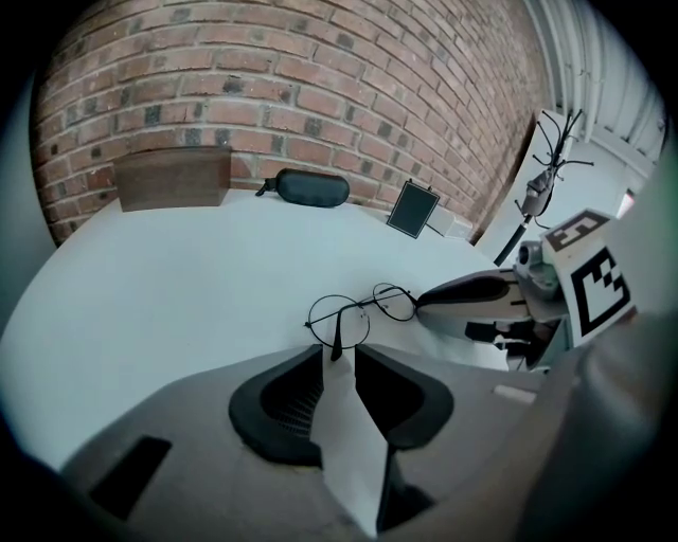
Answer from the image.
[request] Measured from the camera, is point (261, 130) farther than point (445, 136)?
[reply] Nope
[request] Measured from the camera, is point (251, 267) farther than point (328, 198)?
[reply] Nope
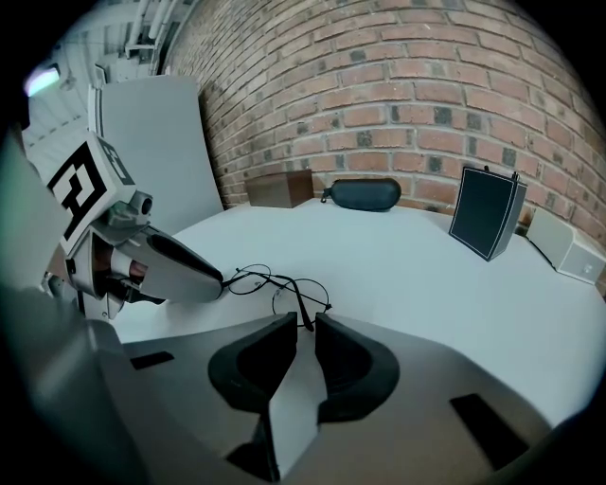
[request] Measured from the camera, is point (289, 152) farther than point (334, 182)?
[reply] Yep
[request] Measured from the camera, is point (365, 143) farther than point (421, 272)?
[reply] Yep
